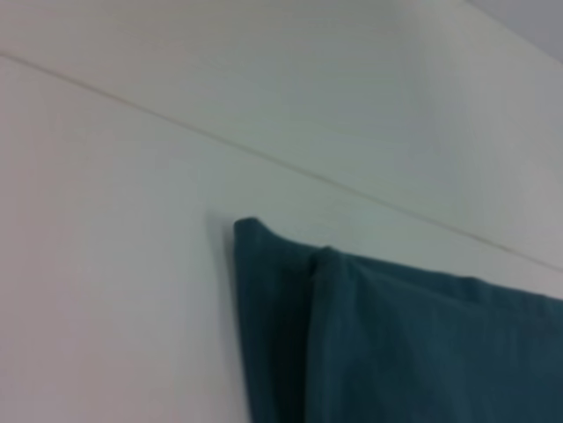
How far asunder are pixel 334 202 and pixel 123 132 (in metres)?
0.139

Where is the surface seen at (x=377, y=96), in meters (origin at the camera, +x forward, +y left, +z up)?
(0.484, -0.092, 0.107)

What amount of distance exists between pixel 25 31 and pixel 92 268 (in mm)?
152

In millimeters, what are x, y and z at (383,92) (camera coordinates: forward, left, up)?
(494, -98, 112)

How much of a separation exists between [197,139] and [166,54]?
0.246 ft

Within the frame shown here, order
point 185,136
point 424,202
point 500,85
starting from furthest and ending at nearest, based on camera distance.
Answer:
point 500,85, point 424,202, point 185,136

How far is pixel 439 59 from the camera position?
633mm

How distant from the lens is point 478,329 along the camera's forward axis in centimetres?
34.1

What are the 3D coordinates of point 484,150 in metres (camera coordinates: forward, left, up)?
(0.534, -0.206, 0.064)

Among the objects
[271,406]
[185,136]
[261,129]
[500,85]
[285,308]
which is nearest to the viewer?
[271,406]

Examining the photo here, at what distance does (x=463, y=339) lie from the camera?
1.072 ft

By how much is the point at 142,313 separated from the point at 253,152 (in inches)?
5.61

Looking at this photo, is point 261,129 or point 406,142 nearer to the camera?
point 261,129

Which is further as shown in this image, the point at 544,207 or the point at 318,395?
the point at 544,207

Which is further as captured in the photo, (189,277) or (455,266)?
(455,266)

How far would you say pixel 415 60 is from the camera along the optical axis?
1.936ft

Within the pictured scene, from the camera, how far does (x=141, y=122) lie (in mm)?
301

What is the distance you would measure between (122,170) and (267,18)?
0.252 metres

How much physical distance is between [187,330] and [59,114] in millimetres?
129

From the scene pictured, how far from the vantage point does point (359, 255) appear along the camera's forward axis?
328mm

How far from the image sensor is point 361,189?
1.230ft

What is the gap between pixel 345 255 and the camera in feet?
1.028

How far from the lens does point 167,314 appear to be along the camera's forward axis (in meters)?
0.234
